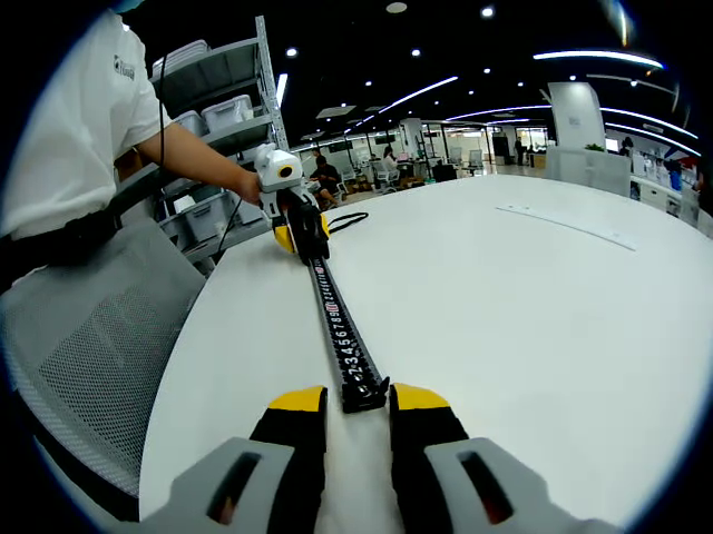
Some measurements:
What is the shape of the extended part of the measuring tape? A long, narrow strip
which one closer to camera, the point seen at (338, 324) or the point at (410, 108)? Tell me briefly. The point seen at (338, 324), it seems.
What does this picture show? A wide-angle view from a gripper over a white table, where its jaws are at the end of an extended black measuring tape and a person in a white shirt holds another device at the tape's far end, with an office behind.
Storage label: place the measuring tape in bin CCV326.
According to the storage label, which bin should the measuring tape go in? CCV326
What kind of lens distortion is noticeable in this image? Fisheye distortion with dark corners
